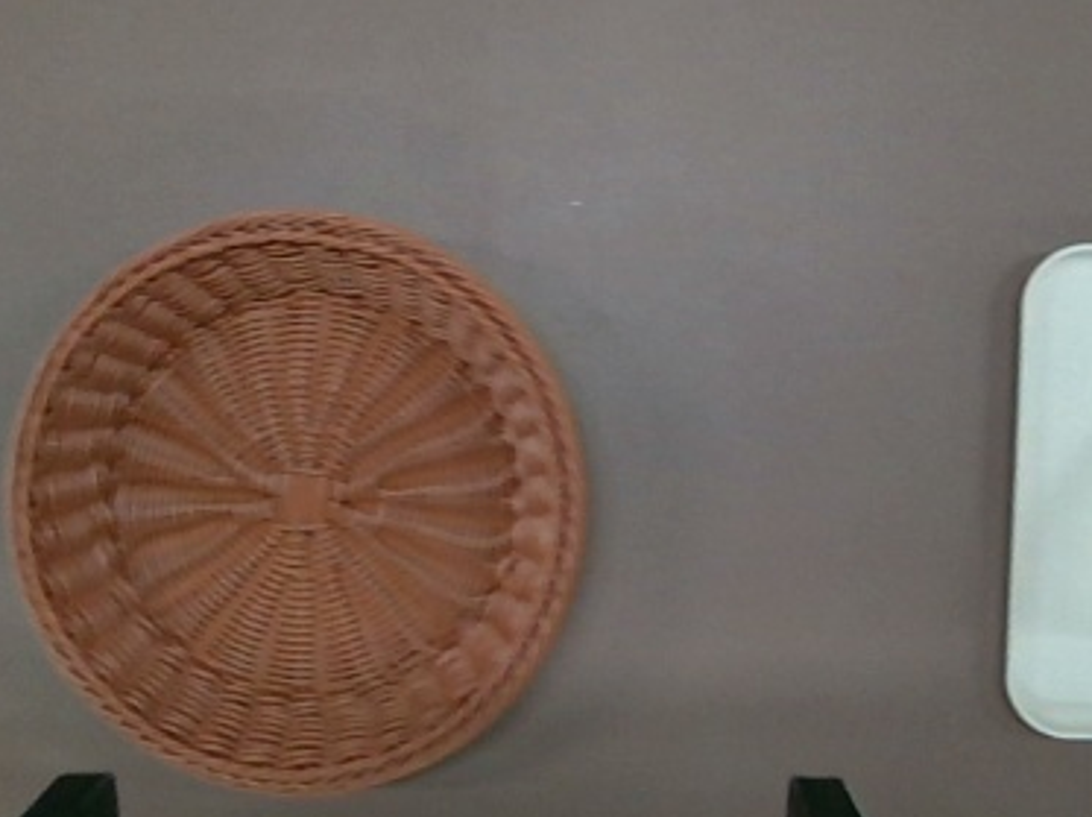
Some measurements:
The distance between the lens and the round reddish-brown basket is 0.607 metres.
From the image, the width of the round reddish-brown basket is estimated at 0.289 metres.
